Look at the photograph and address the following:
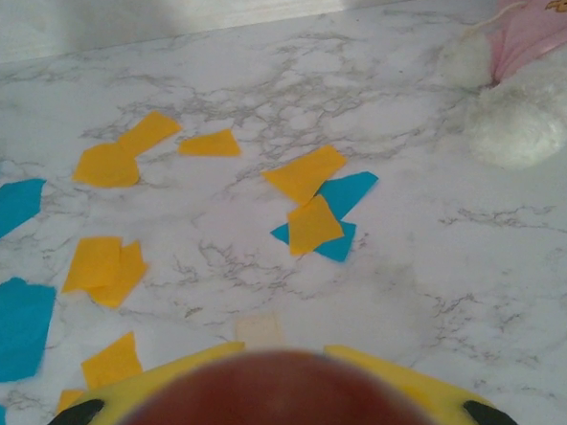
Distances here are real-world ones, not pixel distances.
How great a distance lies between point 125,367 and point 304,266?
15.8 centimetres

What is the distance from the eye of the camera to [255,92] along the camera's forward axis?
0.436 meters

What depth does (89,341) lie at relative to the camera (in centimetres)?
29.6

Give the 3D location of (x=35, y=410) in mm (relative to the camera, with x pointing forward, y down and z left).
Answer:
(272, 145, 182)

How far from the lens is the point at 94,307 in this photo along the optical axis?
31.1 centimetres

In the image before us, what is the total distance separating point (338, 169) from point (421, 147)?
0.281 ft

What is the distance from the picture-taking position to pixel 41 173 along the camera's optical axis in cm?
40.1

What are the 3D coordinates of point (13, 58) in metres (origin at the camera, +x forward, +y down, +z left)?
(0.517, -0.212, 0.372)

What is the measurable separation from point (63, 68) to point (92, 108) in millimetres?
106

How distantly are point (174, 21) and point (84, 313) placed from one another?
38.6 centimetres

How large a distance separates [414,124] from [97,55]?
16.65 inches

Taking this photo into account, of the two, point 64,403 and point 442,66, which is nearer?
point 64,403

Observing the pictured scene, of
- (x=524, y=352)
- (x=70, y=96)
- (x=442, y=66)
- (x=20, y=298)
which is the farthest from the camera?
(x=70, y=96)

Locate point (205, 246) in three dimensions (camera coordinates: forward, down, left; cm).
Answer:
(33.3, 3.0, 6.9)

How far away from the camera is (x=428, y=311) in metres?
0.284

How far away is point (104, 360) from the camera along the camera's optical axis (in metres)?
0.287

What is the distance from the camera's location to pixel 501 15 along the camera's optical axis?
0.380 meters

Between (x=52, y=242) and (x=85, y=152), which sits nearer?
(x=52, y=242)

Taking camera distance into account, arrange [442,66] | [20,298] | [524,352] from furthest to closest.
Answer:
[442,66] → [20,298] → [524,352]

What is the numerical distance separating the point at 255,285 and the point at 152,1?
392 mm

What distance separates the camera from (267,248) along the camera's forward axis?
0.326 m

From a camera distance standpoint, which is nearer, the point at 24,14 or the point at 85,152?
the point at 85,152

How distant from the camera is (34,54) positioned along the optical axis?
515 mm
